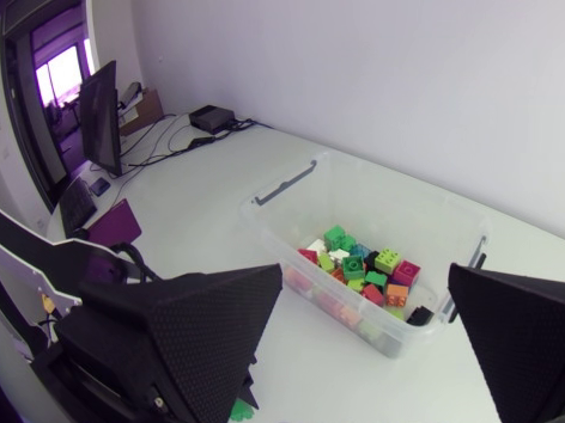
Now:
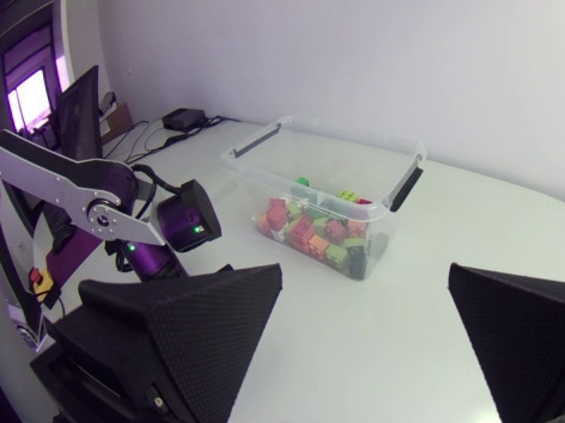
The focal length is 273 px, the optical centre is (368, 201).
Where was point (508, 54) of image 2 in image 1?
out of view
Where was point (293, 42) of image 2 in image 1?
[336, 49]
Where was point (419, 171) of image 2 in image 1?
[483, 257]
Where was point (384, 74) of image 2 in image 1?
[441, 100]
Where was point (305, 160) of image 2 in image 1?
[343, 204]
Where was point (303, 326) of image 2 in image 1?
[327, 402]
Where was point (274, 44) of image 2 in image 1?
[314, 49]
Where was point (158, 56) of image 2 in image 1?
[188, 48]
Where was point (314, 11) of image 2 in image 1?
[361, 16]
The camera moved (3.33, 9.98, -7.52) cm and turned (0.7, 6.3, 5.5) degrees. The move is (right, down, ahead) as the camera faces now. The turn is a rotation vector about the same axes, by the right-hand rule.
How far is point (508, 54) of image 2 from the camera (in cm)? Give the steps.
Same point in image 1: out of view, so can't triangulate
Estimated depth ≈ 47.6 cm
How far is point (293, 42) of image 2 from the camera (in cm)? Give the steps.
Same point in image 1: (336, 49)
Lens distortion: too large to triangulate
Estimated depth ≈ 67.1 cm
